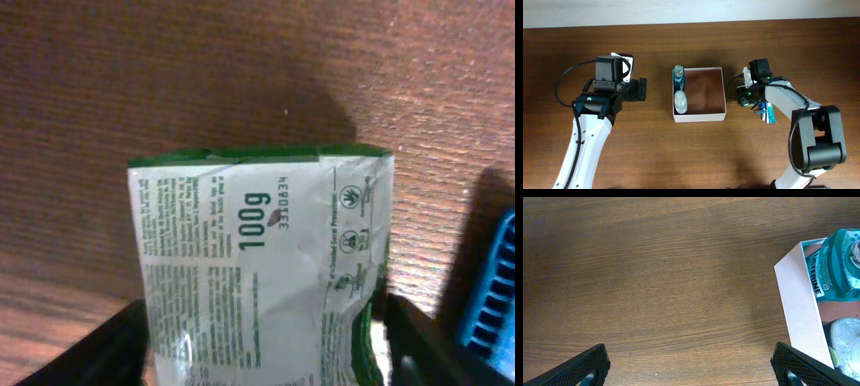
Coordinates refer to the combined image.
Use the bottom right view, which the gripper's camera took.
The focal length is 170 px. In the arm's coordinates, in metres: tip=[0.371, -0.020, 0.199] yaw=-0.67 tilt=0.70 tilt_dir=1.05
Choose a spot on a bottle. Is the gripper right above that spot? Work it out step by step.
Bottle: at (836, 265)
Where the gripper would land: (706, 338)
Offset right in the image: about 0.141 m
Offset up in the image: about 0.078 m
Image right, in the arm's axes = (cos(yaw), sin(yaw)) = (cos(-0.67), sin(-0.67)) = (0.784, -0.621)
Image up, in the arm's axes = (-sin(yaw), cos(yaw)) = (0.621, 0.784)
Move = offset right * image right + offset up * image up = 0.141 * (0.784, -0.621) + 0.078 * (0.621, 0.784) = (0.159, -0.026) m
Goal = tip + move = (0.371, -0.020) + (0.159, -0.026) = (0.530, -0.046) m
Distance to move = sqrt(0.159^2 + (-0.026)^2) = 0.161 m
Lined up (within 0.02 m)? 0.161 >= 0.02, so no
